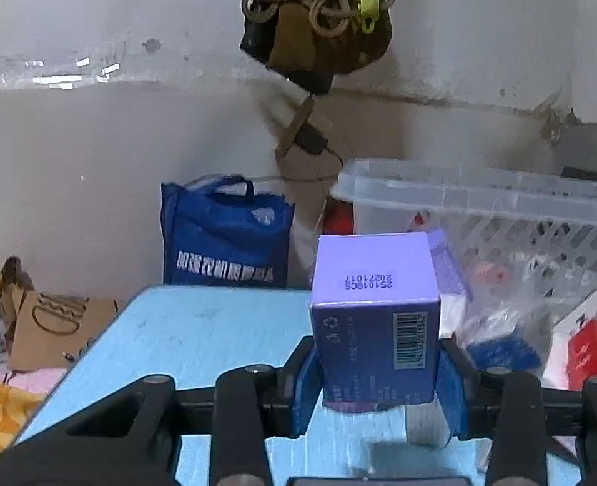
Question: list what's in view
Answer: gripper, small box, table, tote bag, plastic basket, cardboard, wall

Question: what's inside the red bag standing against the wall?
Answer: The bag by the wall is blue, not red; its contents aren't visible.

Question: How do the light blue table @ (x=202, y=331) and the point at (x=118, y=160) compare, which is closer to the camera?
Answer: The light blue table @ (x=202, y=331)

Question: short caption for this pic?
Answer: Gripper holding a small box over a table

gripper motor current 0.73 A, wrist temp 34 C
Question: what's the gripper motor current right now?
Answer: The gripper motor current is 0.73 A.

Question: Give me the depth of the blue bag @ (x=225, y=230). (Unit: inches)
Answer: Around 34.3 inches

